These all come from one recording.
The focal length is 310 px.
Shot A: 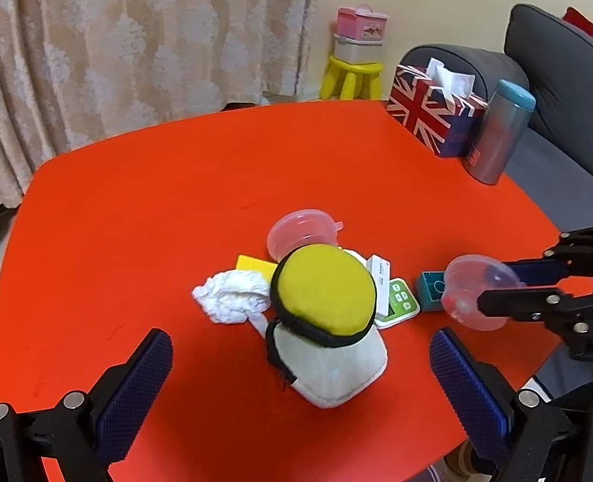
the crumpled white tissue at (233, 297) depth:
226 millimeters
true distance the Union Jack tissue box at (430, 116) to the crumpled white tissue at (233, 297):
403 millimeters
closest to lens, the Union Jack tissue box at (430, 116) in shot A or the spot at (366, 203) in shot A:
the spot at (366, 203) in shot A
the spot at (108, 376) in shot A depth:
74 millimeters
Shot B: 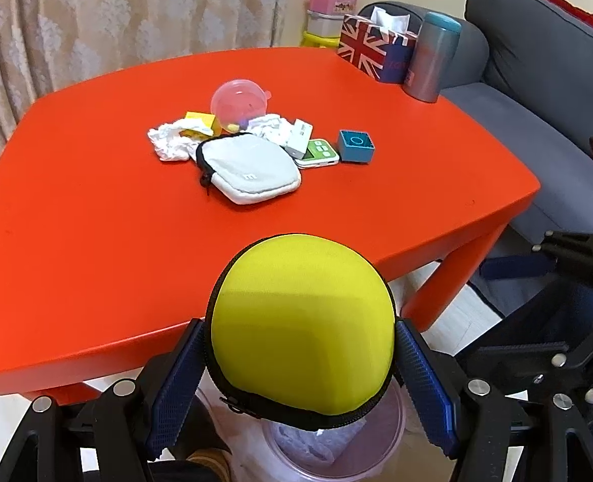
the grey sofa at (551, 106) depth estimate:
700 millimeters
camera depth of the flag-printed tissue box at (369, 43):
470 millimeters
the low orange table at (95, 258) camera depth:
201 millimeters
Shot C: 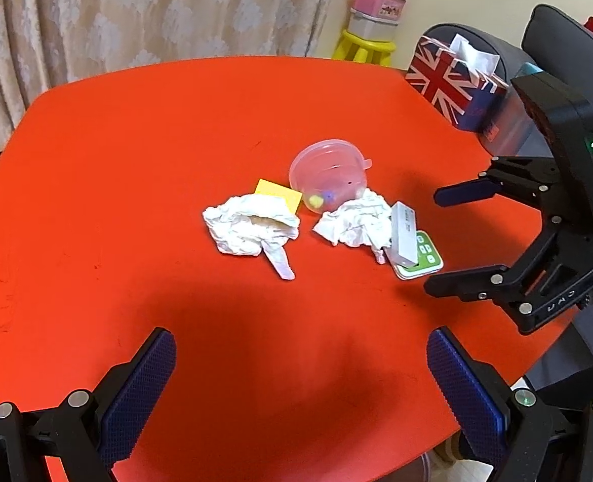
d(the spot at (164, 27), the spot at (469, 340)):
1167 millimeters
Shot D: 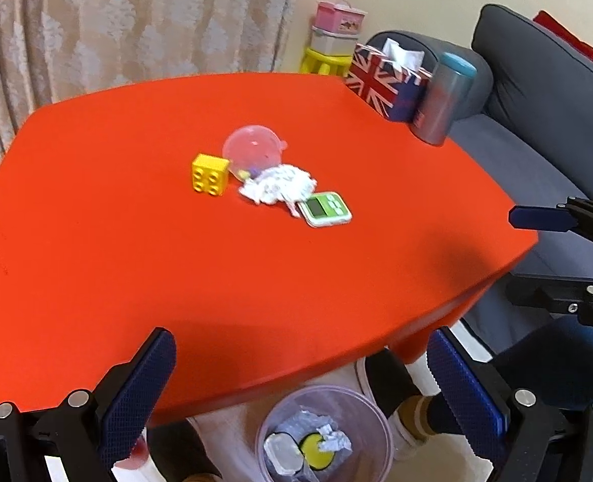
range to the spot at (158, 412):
165 millimeters
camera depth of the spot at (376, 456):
416 millimeters
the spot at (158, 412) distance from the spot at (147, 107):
414 millimeters
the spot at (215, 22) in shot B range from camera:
1049 millimeters
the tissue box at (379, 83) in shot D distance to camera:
493 millimeters
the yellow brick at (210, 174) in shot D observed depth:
280 millimeters
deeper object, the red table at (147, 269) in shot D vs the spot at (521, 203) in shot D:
the spot at (521, 203) in shot D
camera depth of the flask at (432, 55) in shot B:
401 millimeters
